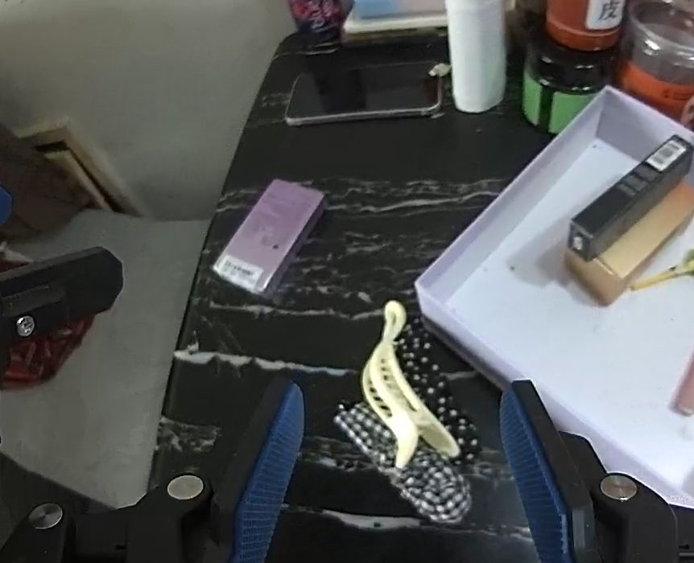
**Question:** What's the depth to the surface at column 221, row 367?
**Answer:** 34.1 cm.

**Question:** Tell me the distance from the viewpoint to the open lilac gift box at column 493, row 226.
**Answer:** That's 30.5 cm.

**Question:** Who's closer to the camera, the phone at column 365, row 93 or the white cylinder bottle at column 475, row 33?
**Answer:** The white cylinder bottle is closer to the camera.

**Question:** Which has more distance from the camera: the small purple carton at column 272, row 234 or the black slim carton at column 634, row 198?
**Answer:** Looks like the small purple carton.

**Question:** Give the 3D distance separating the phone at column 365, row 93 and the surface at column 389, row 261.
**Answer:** I'd say 17.9 cm.

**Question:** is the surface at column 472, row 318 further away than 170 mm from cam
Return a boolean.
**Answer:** true

